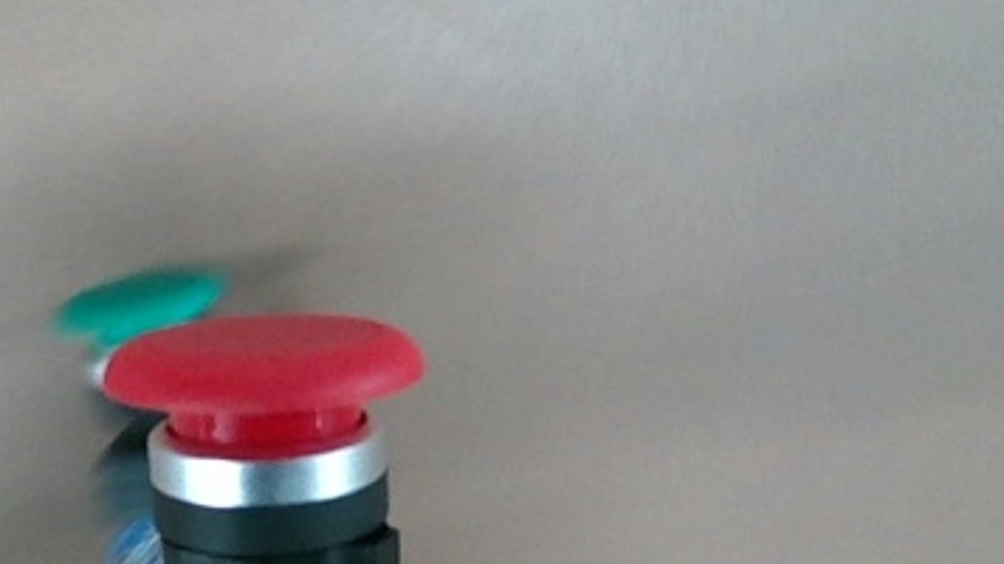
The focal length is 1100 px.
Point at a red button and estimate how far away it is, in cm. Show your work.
Position in the image: (246, 384)
Edges: (108, 394), (418, 379)
Size in the image = sqrt((418 - 108)**2 + (394 - 379)**2) = 310 px
Real size ~ 3.9 cm
Depth = focal length * real size / size in the image = 1100 * 3.9 / 310 = 13.8 cm
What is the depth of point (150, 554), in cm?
26.1
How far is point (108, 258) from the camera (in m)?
0.271
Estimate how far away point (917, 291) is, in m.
0.268
